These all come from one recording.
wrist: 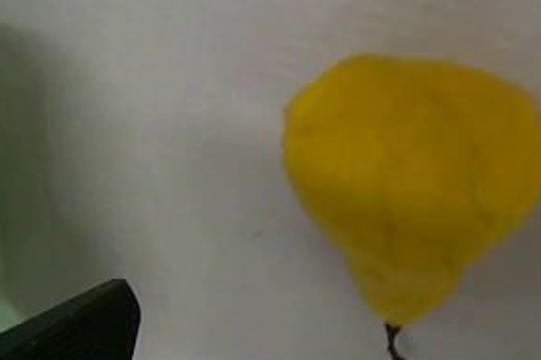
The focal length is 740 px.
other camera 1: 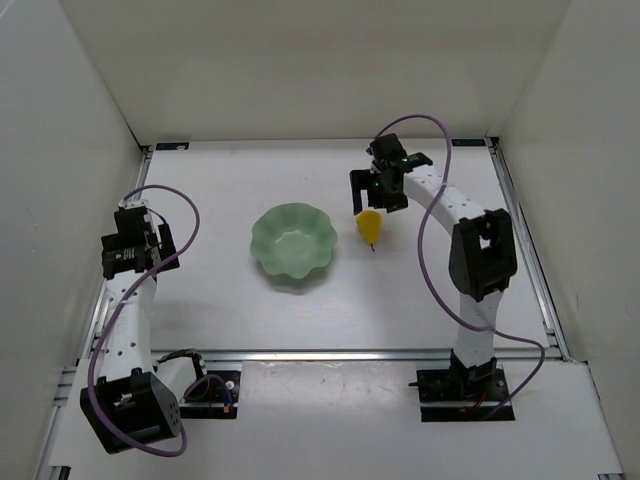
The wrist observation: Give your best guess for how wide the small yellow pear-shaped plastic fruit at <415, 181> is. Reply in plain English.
Side to side, the width of the small yellow pear-shaped plastic fruit at <415, 181> is about 0.059 m.
